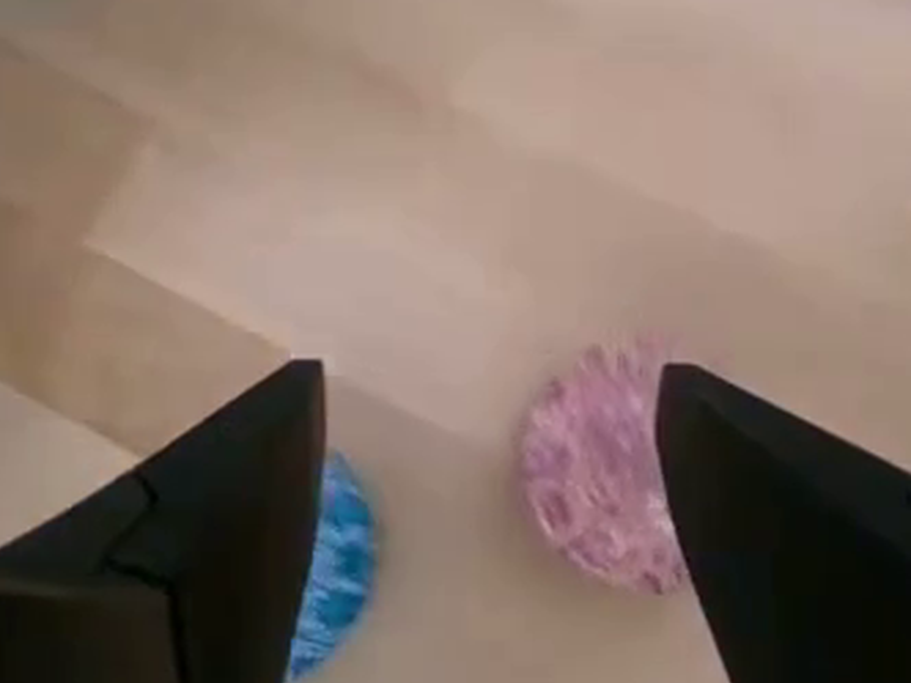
- I need the offset from my fingertips to the blue disc at (341, 558) along my own left/right, up/down and forward/back axes.
[1] left 1.2 in, down 3.8 in, forward 3.5 in [2] right 1.2 in, down 3.8 in, forward 3.5 in [3] left 1.2 in, up 3.8 in, forward 3.5 in [4] right 1.2 in, up 3.8 in, forward 3.5 in
- 1
- Would you say the pink disc at (602, 467) is left or right of the gripper?
[1] left [2] right
- 2
- If the end effector travels 2 in straight along where it's pointed, does it stop short of the pink disc at (602, 467)?
[1] No [2] Yes
- 2
- What is the vertical displacement of the pink disc at (602, 467) from the gripper axis in the gripper frame?
[1] up 3.8 in [2] down 3.8 in
- 2
